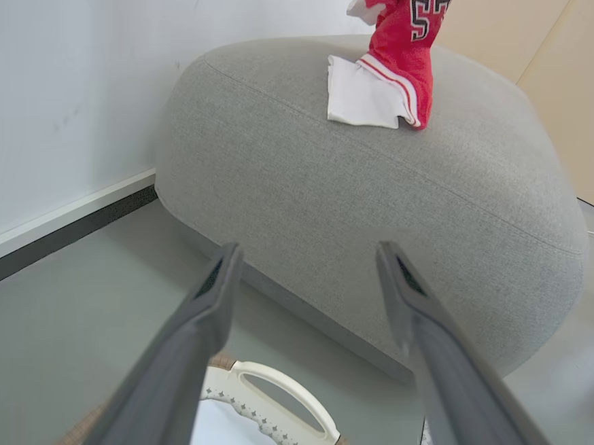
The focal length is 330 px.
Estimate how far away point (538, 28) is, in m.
1.093
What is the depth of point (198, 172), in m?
0.435
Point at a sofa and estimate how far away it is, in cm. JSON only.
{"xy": [341, 191], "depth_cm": 36.3}
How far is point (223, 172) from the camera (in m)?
0.416
